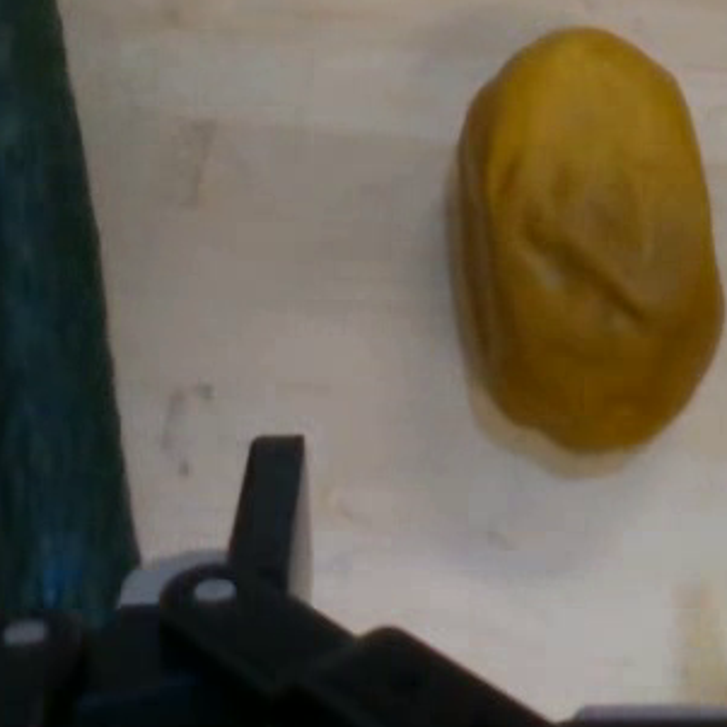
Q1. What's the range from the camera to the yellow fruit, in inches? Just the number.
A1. 12.5

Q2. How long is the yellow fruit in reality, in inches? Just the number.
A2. 3.8

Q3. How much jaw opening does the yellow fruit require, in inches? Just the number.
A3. 2.4

